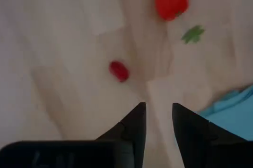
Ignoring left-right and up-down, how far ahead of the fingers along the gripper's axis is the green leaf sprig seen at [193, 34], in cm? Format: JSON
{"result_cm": 12.5}
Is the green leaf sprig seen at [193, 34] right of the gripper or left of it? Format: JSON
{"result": "right"}
